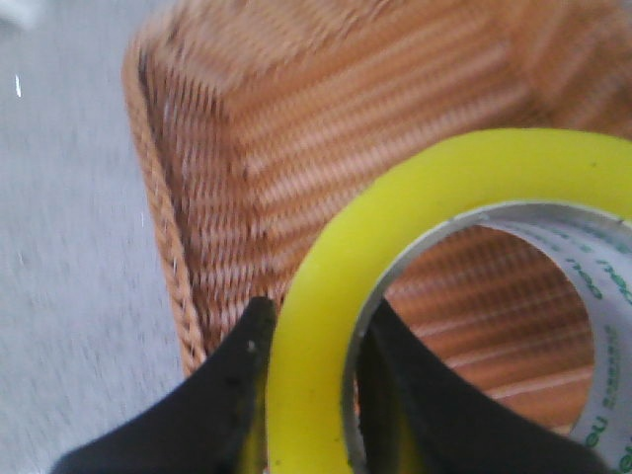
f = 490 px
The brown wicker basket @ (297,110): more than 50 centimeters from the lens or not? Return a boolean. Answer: False
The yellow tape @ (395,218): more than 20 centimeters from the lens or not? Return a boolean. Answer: False
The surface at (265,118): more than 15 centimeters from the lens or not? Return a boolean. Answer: True
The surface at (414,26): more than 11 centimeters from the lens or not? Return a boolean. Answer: True
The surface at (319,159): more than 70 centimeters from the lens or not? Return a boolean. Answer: False
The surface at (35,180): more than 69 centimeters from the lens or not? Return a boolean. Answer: False
